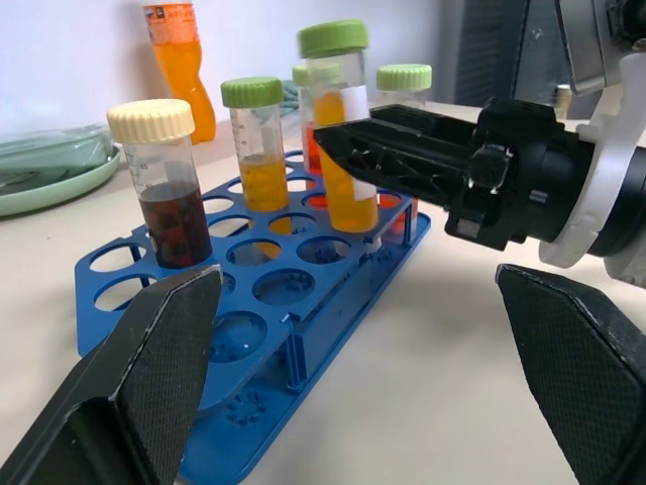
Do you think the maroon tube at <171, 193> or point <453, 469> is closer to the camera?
point <453, 469>
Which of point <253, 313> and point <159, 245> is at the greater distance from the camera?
point <159, 245>
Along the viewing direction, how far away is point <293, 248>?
about 21.3 cm
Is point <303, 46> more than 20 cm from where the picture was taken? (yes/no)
yes
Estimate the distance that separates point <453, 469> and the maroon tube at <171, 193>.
about 16.3 cm
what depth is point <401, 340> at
about 21.2 cm
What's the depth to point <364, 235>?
about 21.9 cm
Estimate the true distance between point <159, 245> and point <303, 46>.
about 14.5 cm
